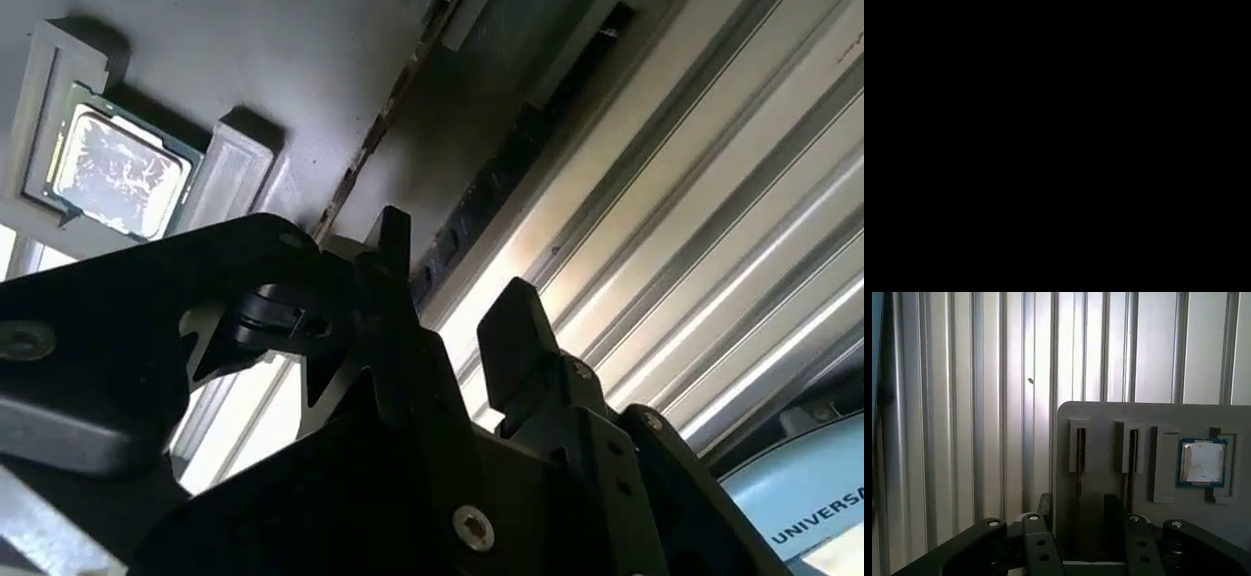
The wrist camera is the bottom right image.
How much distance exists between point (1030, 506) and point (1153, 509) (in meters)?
0.098

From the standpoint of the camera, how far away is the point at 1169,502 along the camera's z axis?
176 millimetres

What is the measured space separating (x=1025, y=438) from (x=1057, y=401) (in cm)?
3.9

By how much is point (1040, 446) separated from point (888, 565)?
162 mm

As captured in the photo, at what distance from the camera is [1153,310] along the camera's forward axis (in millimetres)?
179

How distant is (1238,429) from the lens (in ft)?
0.564

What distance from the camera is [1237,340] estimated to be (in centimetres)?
18.2

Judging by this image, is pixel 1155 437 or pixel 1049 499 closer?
pixel 1049 499

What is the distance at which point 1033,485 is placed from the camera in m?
0.190

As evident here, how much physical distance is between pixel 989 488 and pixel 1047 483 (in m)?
0.047

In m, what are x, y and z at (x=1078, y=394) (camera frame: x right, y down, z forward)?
(0.013, -0.033, 0.184)

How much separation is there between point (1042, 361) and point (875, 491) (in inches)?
6.73

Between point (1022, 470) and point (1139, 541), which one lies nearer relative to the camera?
point (1139, 541)

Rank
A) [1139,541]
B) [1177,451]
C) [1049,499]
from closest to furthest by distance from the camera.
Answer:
[1139,541] → [1049,499] → [1177,451]

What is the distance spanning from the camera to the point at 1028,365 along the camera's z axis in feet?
0.598

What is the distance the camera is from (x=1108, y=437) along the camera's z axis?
0.177 meters

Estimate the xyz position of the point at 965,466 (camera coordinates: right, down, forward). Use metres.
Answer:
(-0.077, 0.024, 0.188)

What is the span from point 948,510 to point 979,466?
4.5 centimetres

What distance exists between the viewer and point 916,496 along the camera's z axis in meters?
0.189

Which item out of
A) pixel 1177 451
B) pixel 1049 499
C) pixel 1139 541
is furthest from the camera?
pixel 1177 451

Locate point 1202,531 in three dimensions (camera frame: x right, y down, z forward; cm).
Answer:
(6.1, 4.1, 10.0)

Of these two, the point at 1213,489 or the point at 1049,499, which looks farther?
the point at 1213,489

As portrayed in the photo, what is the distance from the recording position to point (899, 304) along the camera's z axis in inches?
6.95
